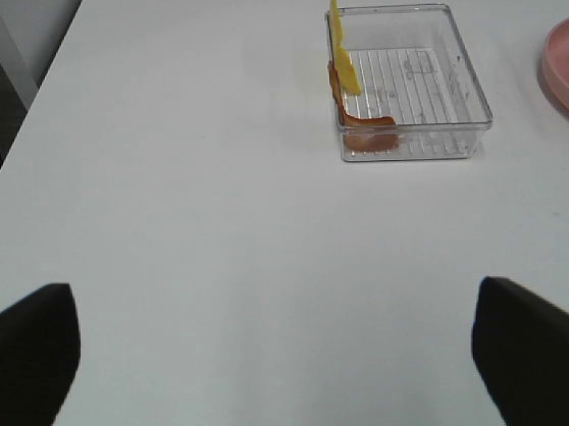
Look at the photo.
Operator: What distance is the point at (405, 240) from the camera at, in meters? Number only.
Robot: 0.417
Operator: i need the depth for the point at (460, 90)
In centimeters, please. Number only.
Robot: 49.5
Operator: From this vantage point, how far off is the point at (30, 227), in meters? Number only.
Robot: 0.432
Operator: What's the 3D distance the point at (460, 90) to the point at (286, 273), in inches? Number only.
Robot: 10.2
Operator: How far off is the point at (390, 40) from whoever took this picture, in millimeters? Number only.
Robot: 569
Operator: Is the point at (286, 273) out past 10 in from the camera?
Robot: yep
